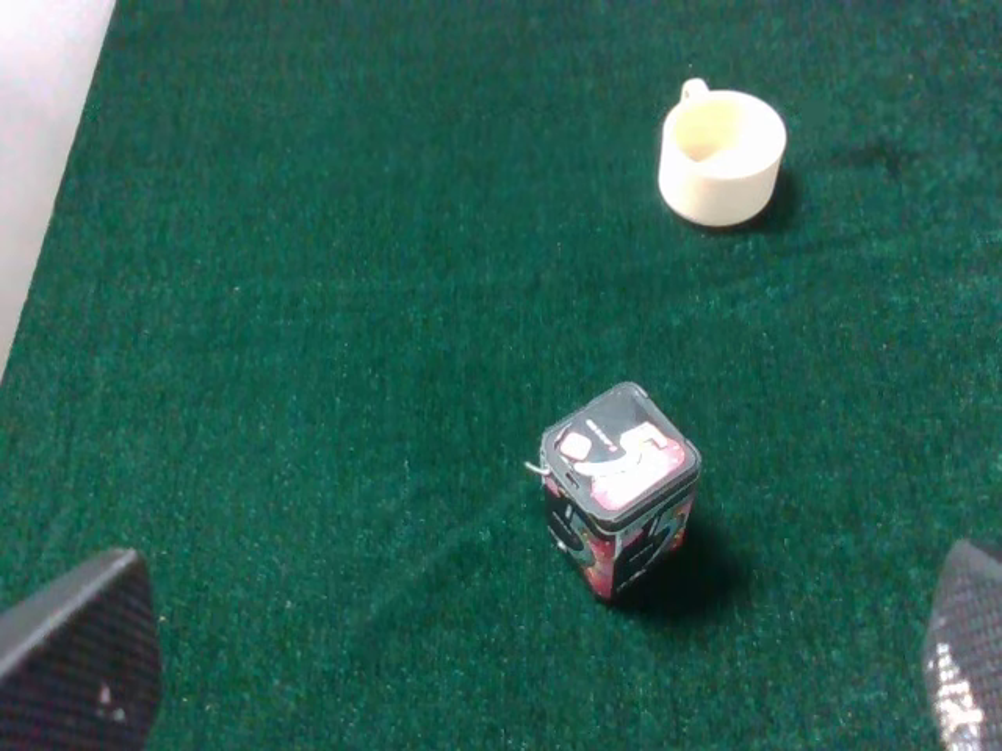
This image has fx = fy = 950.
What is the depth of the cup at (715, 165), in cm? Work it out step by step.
Physical size ≈ 6.5 cm
Edge pixels: (698, 222), (738, 92)
Apparent size = √((738 - 698)² + (222 - 92)²) = 136 px
Depth = focal length × physical size / apparent size = 950 × 6.5 / 136 = 45.4 cm
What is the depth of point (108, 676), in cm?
9.5
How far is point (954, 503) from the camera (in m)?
0.381
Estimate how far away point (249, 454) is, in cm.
42.1
